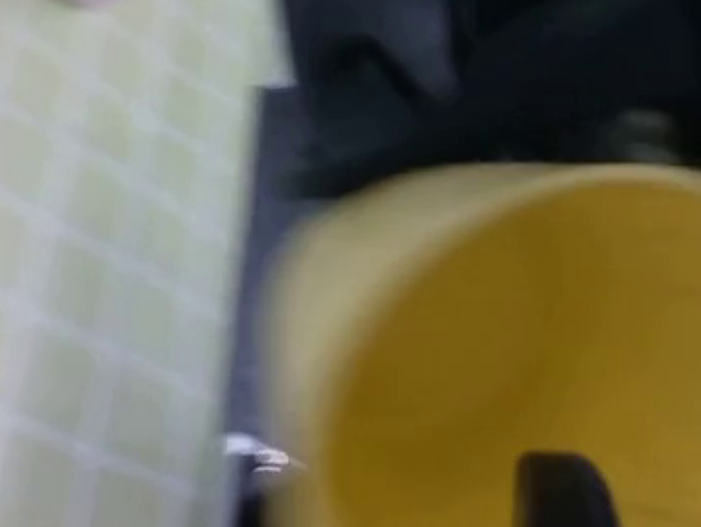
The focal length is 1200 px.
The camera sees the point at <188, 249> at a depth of 52 cm.
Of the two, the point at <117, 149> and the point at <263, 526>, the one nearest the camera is the point at <263, 526>.
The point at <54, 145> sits 50 cm from the camera.
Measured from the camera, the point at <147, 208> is 52 cm away.
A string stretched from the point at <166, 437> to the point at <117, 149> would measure 14 cm.
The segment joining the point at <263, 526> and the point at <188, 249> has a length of 13 cm.
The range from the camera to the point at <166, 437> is 45 cm.
